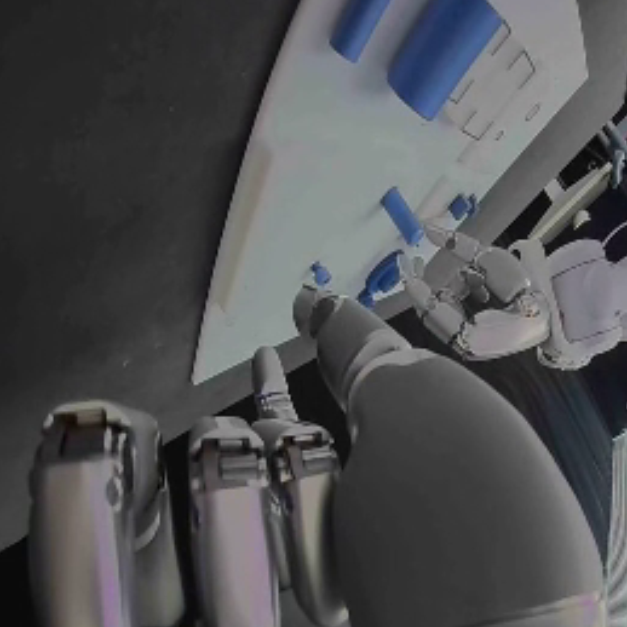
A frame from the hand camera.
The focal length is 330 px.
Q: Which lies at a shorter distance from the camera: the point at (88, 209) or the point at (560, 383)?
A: the point at (88, 209)
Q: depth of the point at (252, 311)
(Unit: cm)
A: 27.0 centimeters
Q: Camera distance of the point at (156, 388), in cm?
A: 26.4 centimeters
